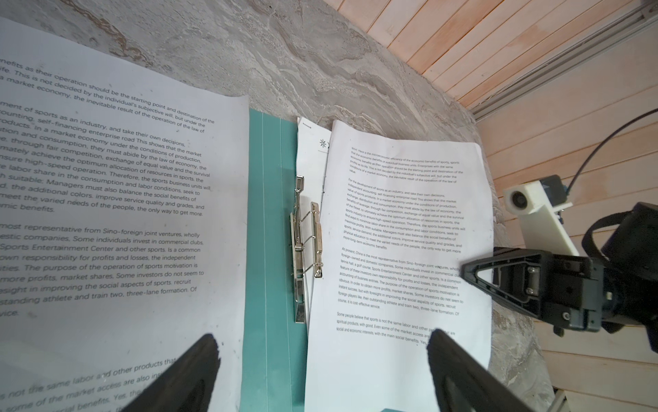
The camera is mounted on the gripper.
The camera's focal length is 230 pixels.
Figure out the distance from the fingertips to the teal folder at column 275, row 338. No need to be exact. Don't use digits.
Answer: Twelve centimetres
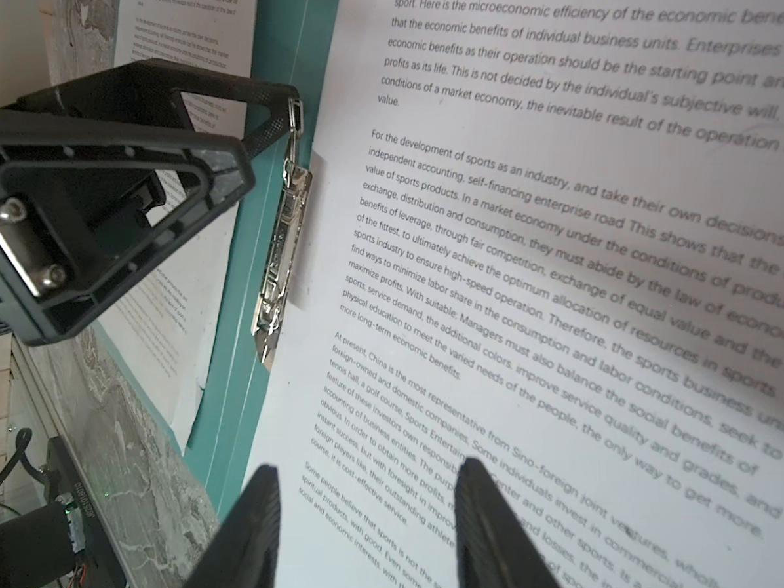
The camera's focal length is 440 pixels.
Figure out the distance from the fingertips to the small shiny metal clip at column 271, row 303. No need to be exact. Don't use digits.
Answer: Thirteen centimetres
